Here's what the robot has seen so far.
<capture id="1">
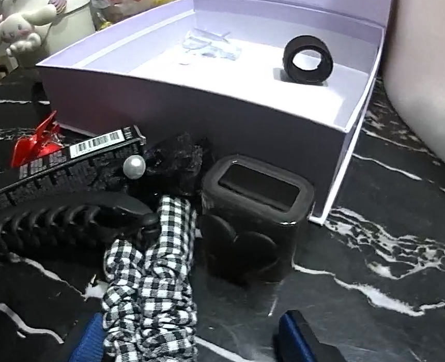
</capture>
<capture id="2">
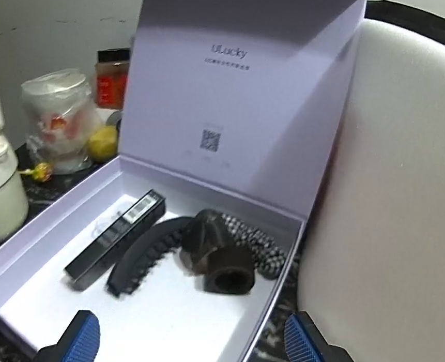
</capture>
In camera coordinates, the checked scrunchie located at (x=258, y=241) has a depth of 29.5 cm.
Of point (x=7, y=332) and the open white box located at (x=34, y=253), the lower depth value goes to point (x=7, y=332).
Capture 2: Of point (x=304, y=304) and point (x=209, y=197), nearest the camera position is point (x=304, y=304).
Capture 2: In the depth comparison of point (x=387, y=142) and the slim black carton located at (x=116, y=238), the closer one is point (x=387, y=142).
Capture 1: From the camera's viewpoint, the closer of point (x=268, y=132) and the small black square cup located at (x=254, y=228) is the small black square cup located at (x=254, y=228).
